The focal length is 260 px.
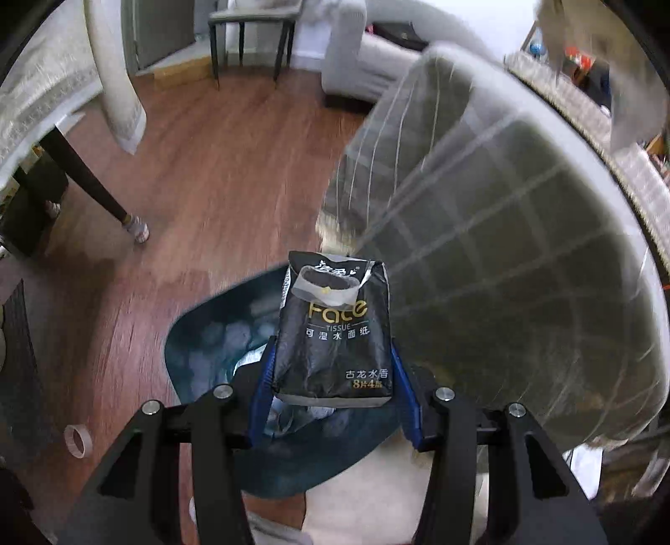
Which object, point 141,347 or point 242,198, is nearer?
point 141,347

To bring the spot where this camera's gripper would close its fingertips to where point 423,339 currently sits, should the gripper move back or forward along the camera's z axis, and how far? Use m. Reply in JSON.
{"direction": "forward", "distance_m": 0.072}

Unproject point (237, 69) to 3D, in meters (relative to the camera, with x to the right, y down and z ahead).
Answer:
(-0.570, -1.239, 1.073)

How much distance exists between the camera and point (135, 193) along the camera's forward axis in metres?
0.602

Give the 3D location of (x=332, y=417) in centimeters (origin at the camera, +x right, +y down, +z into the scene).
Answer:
(-0.1, 27.1, 44.8)

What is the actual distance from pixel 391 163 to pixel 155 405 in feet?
0.789

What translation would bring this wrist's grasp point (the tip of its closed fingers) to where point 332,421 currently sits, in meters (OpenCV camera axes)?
(-0.001, 0.239, 0.311)

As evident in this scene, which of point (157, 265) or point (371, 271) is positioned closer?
point (371, 271)

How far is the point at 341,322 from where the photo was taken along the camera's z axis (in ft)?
0.355

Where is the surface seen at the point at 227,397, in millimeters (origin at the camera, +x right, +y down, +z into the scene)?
(-33, 37, 69)

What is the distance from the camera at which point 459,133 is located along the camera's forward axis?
10.4 cm

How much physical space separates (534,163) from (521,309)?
0.251ft

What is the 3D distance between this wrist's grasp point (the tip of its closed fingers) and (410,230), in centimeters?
8.7

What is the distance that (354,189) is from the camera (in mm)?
278

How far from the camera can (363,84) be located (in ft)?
2.639

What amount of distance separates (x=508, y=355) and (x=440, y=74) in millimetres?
206

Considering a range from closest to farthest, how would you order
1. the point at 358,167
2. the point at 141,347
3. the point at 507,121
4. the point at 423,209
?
the point at 507,121 → the point at 423,209 → the point at 358,167 → the point at 141,347

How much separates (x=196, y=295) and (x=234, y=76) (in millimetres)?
1276

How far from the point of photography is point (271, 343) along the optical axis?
0.108 m

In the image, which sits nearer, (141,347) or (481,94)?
(481,94)

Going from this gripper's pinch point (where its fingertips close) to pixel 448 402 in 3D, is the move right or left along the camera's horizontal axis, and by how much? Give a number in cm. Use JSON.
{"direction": "right", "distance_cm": 3.6}

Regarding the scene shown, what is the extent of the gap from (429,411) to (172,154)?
981 millimetres

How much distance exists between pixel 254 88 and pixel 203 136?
474 mm

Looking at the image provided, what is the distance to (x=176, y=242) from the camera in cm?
56.7

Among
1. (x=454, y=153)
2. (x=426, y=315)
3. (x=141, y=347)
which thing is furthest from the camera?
(x=141, y=347)

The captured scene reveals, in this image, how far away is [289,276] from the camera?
0.399ft

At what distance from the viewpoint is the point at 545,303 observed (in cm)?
9.7
